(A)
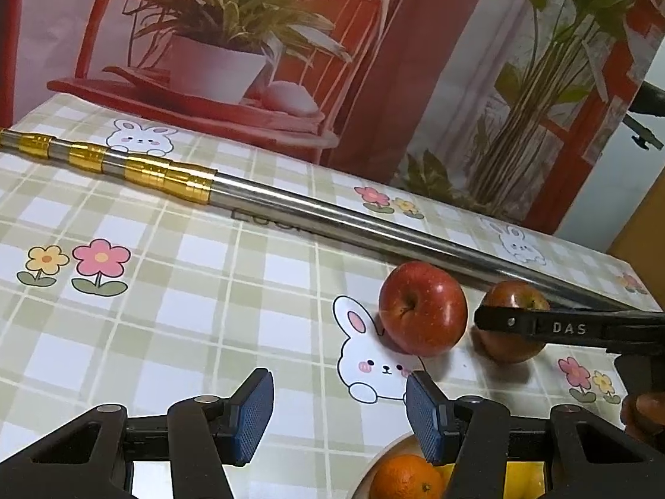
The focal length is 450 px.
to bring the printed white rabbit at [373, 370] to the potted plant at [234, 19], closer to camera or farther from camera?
farther
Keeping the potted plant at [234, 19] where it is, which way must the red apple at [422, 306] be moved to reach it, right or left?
left
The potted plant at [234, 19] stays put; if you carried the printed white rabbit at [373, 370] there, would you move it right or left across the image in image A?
left
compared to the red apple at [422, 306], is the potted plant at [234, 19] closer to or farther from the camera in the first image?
farther
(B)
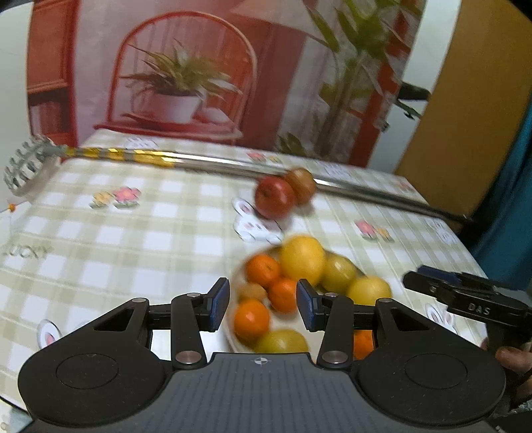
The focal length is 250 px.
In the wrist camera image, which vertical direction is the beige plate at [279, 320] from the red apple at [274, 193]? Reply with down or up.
down
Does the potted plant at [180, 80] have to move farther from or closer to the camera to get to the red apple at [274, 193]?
closer
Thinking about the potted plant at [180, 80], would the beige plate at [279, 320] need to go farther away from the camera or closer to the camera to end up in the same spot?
farther
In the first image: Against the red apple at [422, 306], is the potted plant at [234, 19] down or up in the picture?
up
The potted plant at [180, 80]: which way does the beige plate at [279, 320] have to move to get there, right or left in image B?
left
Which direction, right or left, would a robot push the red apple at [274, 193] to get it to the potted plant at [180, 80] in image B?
left
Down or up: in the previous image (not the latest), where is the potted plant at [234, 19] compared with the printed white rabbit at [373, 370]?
up
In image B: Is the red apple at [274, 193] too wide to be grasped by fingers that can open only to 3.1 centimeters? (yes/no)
yes
